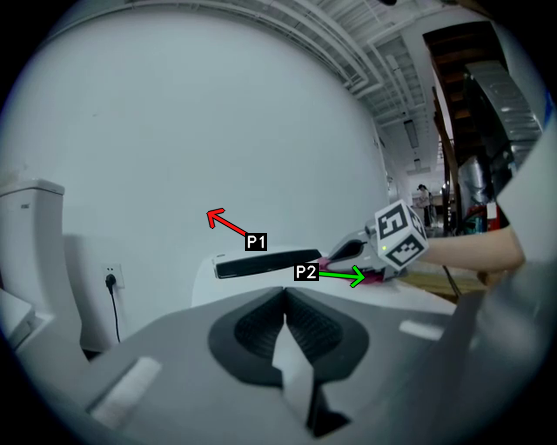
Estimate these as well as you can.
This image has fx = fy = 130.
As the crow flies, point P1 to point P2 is 49 centimetres.
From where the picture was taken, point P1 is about 43 centimetres away.
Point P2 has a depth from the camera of 23 centimetres.
